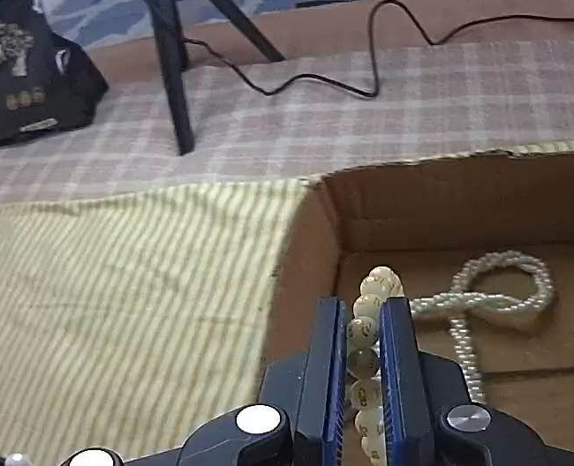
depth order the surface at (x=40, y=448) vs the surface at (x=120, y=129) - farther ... surface at (x=120, y=129)
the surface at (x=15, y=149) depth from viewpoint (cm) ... 53.0
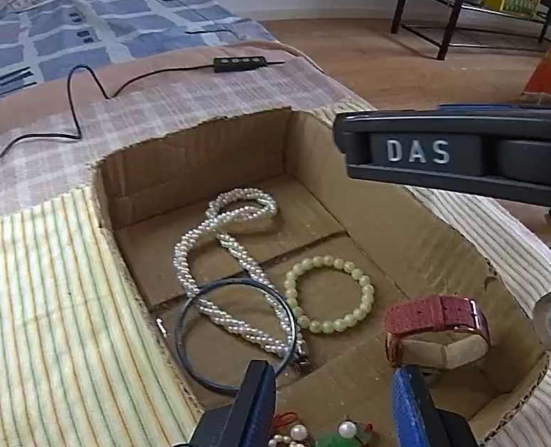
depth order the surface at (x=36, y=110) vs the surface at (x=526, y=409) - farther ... surface at (x=36, y=110)
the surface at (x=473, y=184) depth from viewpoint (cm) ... 8.9
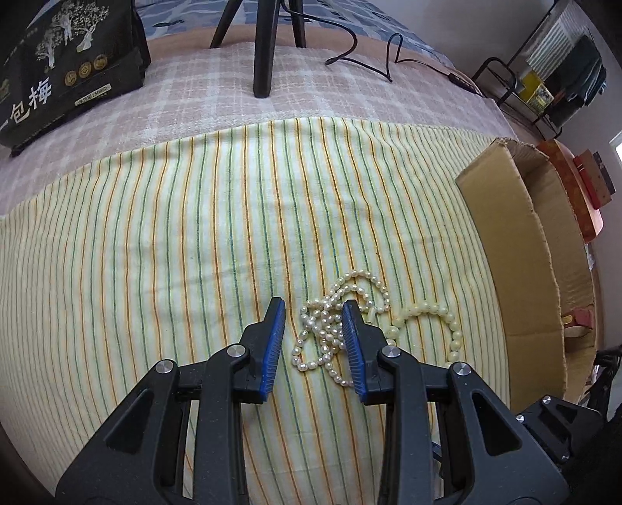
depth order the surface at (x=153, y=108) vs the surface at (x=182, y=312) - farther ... surface at (x=153, y=108)
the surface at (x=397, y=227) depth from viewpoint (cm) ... 15.0
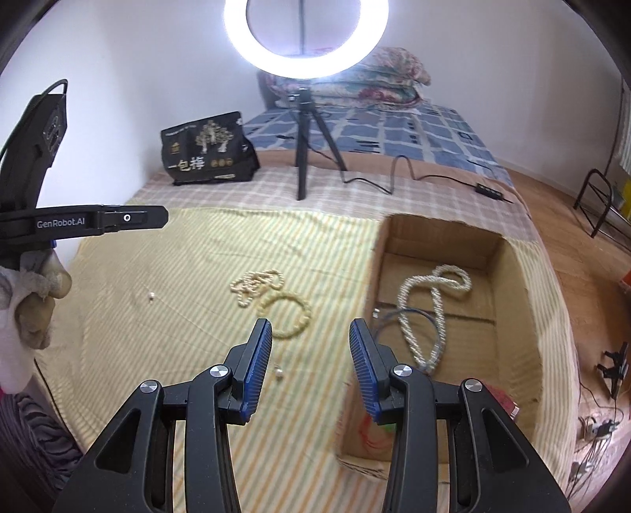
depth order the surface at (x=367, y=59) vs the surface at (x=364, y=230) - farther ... surface at (x=367, y=59)
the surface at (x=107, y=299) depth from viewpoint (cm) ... 29.4
